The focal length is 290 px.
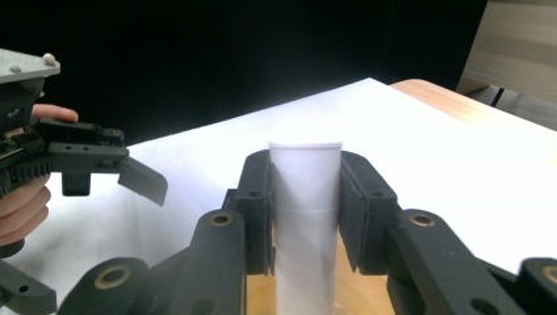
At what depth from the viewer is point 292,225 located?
0.289 feet

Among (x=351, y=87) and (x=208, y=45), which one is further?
(x=208, y=45)

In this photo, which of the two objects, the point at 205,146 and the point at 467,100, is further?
the point at 467,100

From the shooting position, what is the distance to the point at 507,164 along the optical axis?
0.903ft

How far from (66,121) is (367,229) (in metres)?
0.227

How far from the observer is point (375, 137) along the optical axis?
33.9cm

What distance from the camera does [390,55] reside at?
1.070 metres

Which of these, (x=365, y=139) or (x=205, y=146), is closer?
(x=365, y=139)

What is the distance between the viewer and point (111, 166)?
205 mm

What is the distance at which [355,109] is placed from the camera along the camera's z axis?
1.315 feet

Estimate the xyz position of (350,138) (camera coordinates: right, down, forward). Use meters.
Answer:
(0.087, -0.022, 0.344)

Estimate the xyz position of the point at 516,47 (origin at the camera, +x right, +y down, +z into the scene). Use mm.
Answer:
(1032, -472, 1225)

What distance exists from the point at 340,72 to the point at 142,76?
1.943ft

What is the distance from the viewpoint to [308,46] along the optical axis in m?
0.826

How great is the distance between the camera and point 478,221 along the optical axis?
0.227 metres

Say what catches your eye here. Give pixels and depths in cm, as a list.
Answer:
- white tube [305,197]: 8.5 cm

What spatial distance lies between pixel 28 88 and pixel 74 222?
6.47 inches

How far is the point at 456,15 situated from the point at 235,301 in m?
1.273
